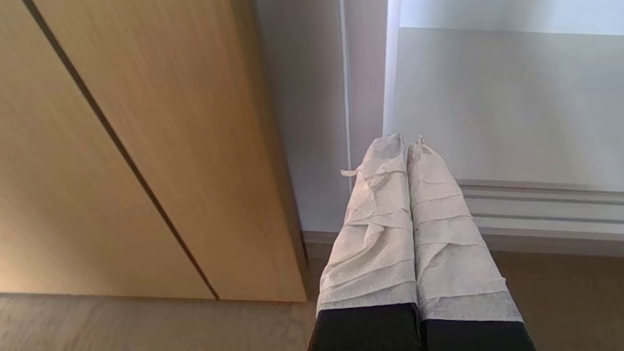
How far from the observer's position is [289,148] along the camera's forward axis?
24.78 inches

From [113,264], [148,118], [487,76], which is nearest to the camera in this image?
[148,118]

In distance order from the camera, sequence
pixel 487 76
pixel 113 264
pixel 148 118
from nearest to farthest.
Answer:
1. pixel 148 118
2. pixel 113 264
3. pixel 487 76

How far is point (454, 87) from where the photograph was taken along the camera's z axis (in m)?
0.957

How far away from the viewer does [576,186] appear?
32.06 inches

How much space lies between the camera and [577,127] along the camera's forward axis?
87.6 cm

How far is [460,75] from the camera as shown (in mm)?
972

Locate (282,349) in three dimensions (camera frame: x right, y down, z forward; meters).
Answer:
(-0.045, 0.281, 0.752)

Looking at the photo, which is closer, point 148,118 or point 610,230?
point 148,118

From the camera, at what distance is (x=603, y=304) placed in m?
0.740

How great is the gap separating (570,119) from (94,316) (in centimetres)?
96.5

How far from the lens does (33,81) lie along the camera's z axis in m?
0.410

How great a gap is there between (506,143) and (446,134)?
119 millimetres

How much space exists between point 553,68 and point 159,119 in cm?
87.7

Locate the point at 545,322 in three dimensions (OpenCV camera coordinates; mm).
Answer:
(392, 247, 732)

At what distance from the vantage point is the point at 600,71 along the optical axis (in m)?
0.944

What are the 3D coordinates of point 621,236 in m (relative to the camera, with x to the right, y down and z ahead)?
(0.557, 0.109, 0.767)

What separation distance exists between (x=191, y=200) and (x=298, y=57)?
0.672 ft

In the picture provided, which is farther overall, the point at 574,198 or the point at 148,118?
the point at 574,198

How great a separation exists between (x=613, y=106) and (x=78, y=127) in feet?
3.167

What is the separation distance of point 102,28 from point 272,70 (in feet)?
0.643

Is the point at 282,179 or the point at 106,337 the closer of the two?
the point at 282,179

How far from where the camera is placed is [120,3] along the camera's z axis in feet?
1.122
